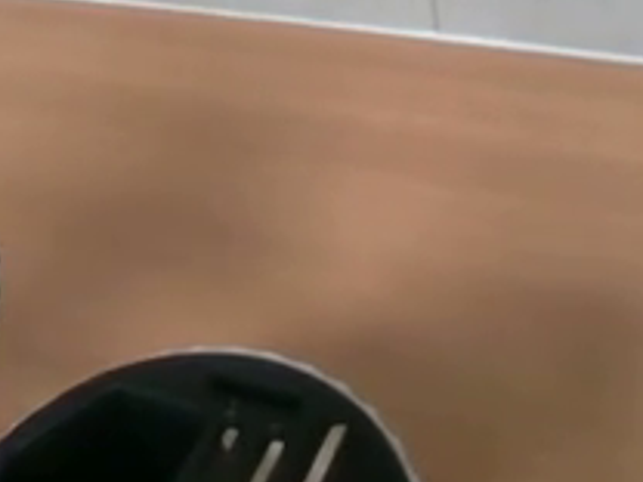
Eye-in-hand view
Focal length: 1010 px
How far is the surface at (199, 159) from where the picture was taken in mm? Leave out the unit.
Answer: 711
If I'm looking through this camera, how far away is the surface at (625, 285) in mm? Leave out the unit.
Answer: 556
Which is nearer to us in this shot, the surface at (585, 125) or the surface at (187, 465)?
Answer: surface at (187, 465)
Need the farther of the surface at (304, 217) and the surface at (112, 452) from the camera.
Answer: surface at (304, 217)
